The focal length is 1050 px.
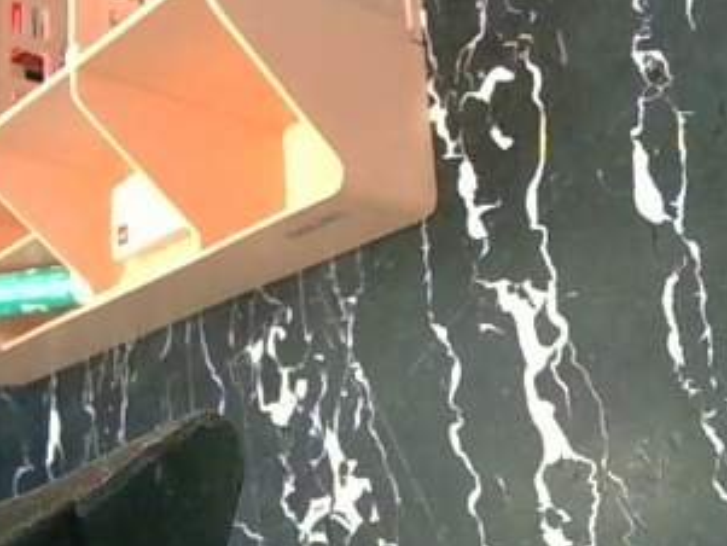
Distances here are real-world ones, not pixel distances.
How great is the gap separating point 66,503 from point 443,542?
251mm

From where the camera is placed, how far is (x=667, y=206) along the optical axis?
0.29 meters

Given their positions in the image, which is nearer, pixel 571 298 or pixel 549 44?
pixel 571 298

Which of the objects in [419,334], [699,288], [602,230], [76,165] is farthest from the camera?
[76,165]

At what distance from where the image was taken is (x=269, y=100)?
1.378ft

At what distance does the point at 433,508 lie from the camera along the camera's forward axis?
35.0cm

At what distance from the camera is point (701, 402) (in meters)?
0.28

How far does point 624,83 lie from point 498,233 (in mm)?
65

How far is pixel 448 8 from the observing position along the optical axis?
37.9 cm

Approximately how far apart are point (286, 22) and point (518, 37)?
7.5 cm

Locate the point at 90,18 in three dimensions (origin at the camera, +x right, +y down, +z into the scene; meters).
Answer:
(-0.092, -0.089, 0.395)

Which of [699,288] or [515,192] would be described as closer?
[699,288]

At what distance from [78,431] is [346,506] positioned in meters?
0.21

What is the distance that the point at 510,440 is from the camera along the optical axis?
0.33 metres

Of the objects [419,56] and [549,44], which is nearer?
[549,44]

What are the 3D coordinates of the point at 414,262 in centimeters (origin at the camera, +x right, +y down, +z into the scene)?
(1.9, -0.4, 37.4)

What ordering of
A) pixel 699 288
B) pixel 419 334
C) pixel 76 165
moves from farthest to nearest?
1. pixel 76 165
2. pixel 419 334
3. pixel 699 288

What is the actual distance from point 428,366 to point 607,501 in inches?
3.49

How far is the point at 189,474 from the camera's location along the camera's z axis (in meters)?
0.14

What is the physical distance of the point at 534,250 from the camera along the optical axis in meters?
0.33

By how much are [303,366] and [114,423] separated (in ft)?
0.47

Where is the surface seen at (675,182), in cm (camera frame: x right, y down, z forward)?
(8.9, -2.6, 29.2)

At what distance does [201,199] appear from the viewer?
40.6 cm
